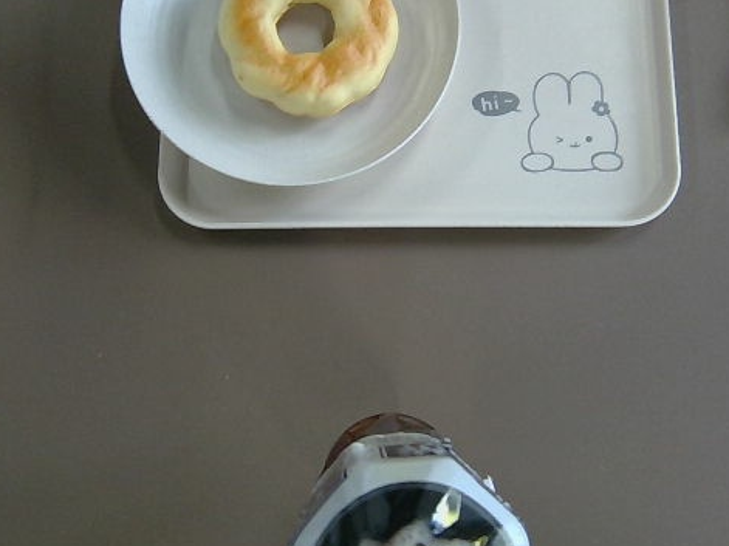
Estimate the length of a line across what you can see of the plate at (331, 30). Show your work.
True span: about 19.8 cm
Opposite edges: (121, 30), (457, 30)
Span in pixels = 457 - 121 = 336 px
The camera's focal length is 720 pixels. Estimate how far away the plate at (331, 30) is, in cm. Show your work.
Distance = focal length * true span / span in pixels = 720 * 19.8 / 336 = 42.4 cm
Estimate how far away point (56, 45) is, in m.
0.46
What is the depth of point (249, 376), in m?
0.42
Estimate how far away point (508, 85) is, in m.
0.44
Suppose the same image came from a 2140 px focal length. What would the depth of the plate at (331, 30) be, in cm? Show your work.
Distance = focal length * true span / span in pixels = 2140 * 19.8 / 336 = 126.1 cm
